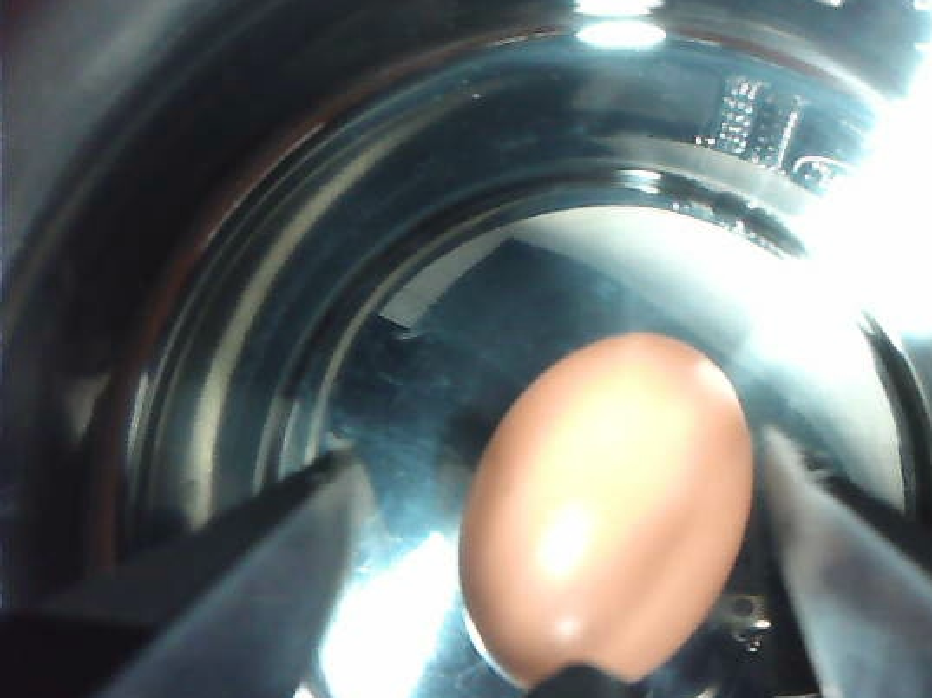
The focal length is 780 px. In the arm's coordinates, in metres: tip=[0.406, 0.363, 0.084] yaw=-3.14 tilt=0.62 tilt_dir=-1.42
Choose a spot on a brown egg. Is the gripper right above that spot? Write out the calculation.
Brown egg: pixel (610, 506)
Going straight down, the gripper lands at: (568, 464)
Error right in the picture ≈ 0.008 m
Error up in the picture ≈ -0.006 m
Picture right, in the arm's axes = (cos(yaw), sin(yaw)) = (cos(-3.14), sin(-3.14)) = (-1.000, -0.002)
Picture up, in the arm's axes = (-sin(yaw), cos(yaw)) = (0.002, -1.000)
Move = error right × picture right + error up × picture up = 0.008 × (-1.000, -0.002) + (-0.006) × (0.002, -1.000) = (-0.008, 0.006) m
New position = tip + move = (0.406, 0.363) + (-0.008, 0.006) = (0.398, 0.369) m
Length of the move = √((-0.008)² + 0.006²) = 0.010 m
Lined up (within 0.02 m)? 0.010 < 0.02, so yes
